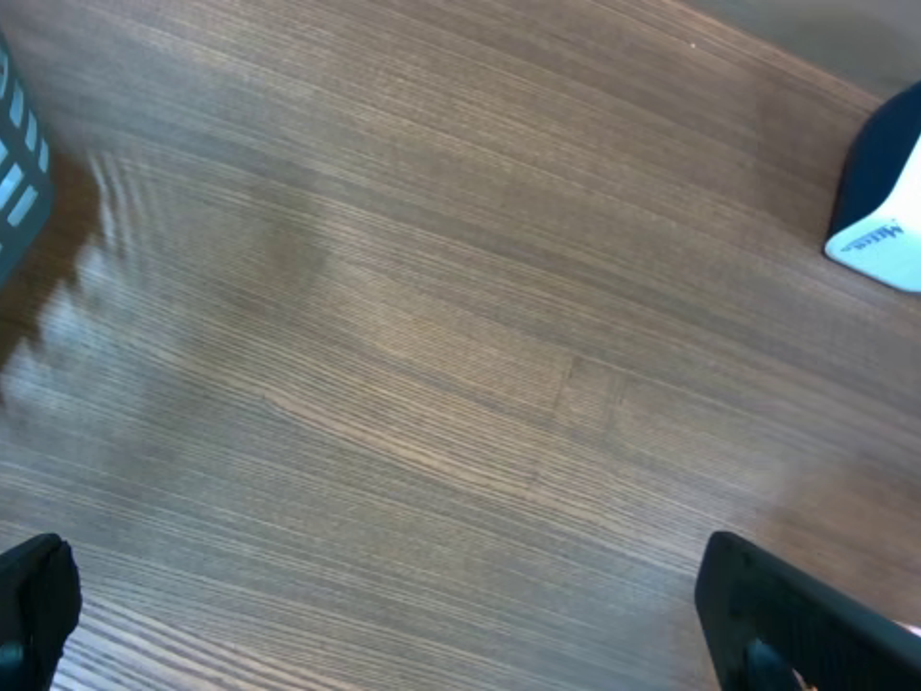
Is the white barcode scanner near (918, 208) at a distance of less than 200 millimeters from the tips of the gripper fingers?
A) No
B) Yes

A) No

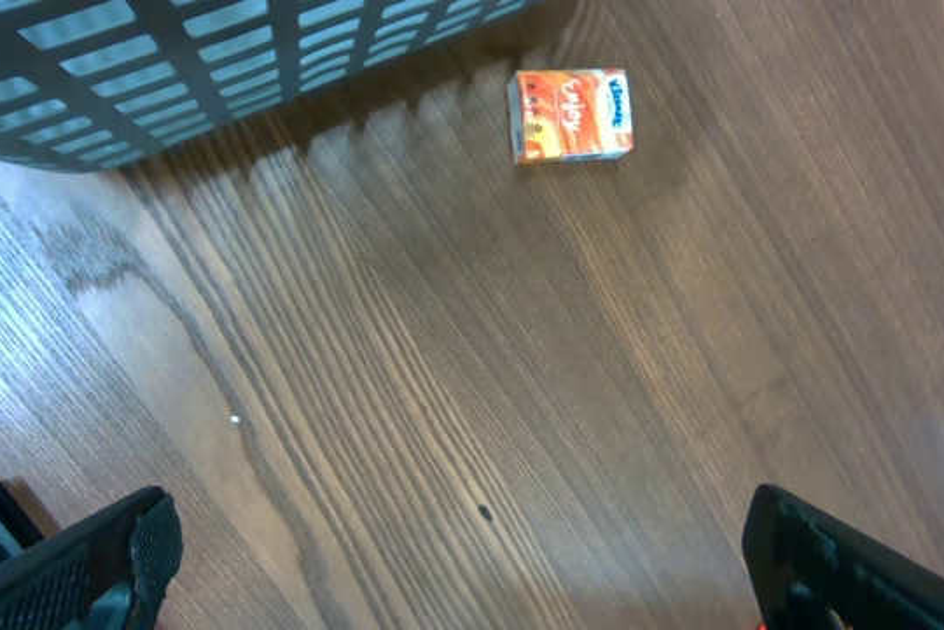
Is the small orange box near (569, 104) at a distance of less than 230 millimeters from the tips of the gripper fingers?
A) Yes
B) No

B) No

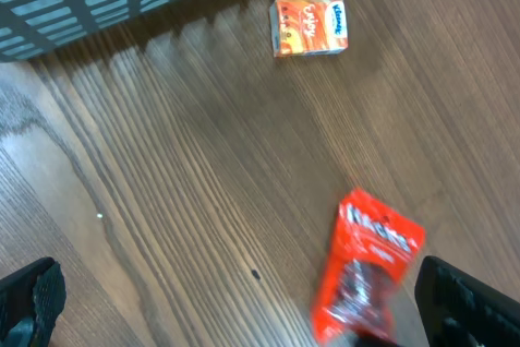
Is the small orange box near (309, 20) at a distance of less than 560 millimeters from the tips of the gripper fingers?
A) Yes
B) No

A) Yes

